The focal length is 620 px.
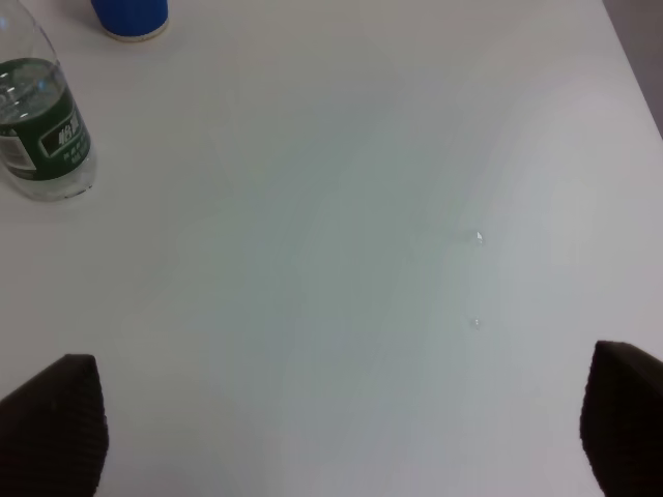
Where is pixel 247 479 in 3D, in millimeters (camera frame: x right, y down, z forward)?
(-43, 121, 333)

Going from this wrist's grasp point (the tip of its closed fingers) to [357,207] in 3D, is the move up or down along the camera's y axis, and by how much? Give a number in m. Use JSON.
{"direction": "up", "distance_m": 0.063}

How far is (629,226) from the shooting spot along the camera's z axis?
1.448 feet

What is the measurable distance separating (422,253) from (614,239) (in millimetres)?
134

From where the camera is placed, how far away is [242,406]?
35.6 cm

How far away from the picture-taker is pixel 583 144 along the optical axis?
48.7cm

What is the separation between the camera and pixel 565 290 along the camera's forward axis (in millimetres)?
408

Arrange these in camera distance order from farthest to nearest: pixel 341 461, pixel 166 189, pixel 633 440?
pixel 166 189
pixel 341 461
pixel 633 440

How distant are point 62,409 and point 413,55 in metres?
0.495

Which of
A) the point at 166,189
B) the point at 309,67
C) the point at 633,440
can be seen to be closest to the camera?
the point at 633,440

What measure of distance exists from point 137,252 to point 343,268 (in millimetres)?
138

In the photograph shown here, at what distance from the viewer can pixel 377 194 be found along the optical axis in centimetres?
45.2

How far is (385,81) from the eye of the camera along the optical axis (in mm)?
521

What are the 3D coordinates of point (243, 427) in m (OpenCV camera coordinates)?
(-0.047, 0.098, 0.350)

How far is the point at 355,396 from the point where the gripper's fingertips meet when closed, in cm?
24.8

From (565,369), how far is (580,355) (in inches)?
0.58

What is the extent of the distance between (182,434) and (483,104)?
1.126 feet

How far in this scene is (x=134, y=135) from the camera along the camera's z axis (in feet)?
1.570

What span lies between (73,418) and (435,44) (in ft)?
1.678

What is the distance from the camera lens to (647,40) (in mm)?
586

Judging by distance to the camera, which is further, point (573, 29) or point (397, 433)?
point (573, 29)

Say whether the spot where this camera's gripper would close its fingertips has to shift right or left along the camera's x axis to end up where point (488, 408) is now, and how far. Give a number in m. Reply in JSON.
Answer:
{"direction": "right", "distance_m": 0.087}

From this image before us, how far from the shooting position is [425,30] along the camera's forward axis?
1.843 ft

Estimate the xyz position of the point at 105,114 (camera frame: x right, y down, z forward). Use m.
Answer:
(-0.174, -0.108, 0.490)

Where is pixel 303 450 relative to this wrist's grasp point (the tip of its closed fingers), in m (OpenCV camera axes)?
(-0.019, 0.078, 0.223)

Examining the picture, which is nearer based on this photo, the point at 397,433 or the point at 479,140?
the point at 397,433
